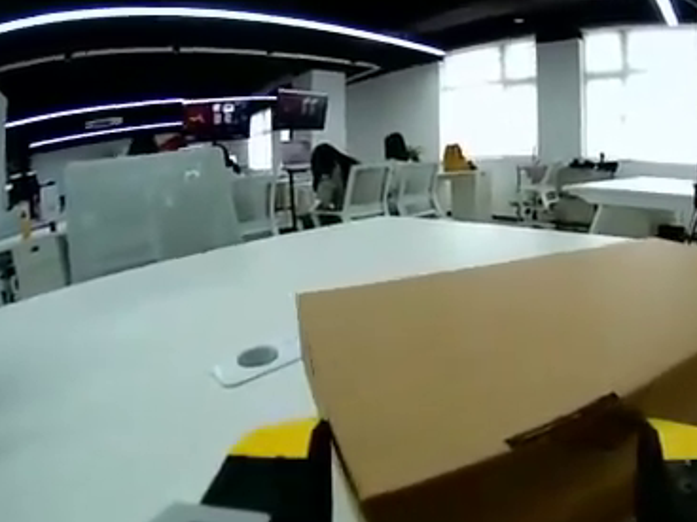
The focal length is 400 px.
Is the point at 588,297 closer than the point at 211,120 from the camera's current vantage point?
Yes

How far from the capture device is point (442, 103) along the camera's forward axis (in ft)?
17.955

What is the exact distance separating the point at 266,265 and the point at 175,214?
371mm

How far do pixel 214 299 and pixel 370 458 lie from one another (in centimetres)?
49.1

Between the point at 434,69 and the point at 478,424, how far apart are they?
6.115 metres

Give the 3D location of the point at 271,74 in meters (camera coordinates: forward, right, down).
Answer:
(5.877, -1.408, -2.894)

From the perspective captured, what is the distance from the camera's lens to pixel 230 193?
3.275ft

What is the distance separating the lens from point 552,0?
3224mm

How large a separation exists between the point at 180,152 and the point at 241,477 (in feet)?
3.265

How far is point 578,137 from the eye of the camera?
13.346 ft

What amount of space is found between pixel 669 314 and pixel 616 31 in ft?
17.026

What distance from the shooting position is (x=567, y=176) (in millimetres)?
4036

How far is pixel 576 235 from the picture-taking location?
73.5 centimetres

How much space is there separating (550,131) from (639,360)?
16.807 ft

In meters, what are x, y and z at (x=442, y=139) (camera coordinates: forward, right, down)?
(5.582, 1.322, -1.806)

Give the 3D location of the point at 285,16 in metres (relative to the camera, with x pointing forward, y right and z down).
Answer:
(3.641, -0.863, -2.509)

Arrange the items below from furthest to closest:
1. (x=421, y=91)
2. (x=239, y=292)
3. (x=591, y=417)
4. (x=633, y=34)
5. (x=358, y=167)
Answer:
(x=421, y=91), (x=633, y=34), (x=358, y=167), (x=239, y=292), (x=591, y=417)

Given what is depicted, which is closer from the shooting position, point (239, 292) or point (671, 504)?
point (671, 504)

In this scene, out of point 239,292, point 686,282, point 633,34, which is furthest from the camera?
point 633,34

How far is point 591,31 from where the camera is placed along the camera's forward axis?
11.968ft

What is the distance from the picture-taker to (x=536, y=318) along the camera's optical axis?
0.165 m

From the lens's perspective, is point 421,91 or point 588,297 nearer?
point 588,297

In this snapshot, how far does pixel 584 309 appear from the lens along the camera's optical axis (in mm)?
170
